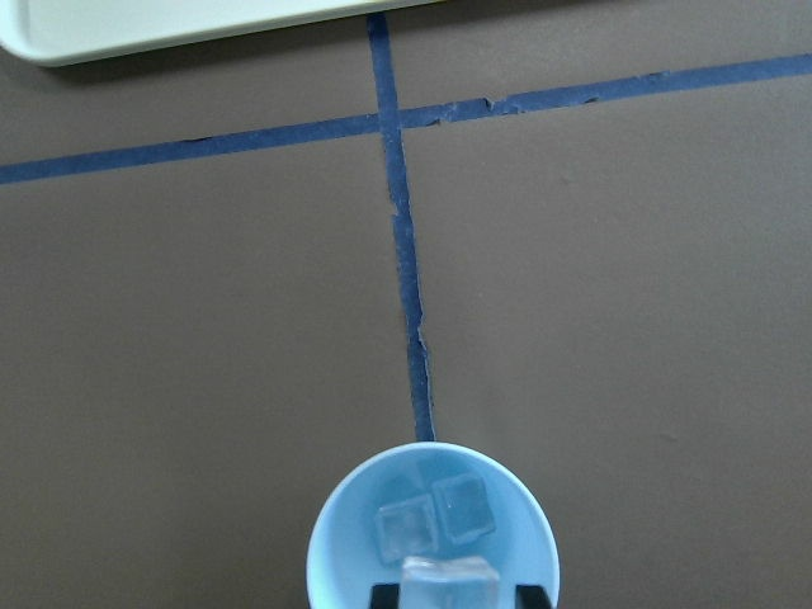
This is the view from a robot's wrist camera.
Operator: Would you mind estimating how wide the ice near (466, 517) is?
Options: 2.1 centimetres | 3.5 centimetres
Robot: 2.1 centimetres
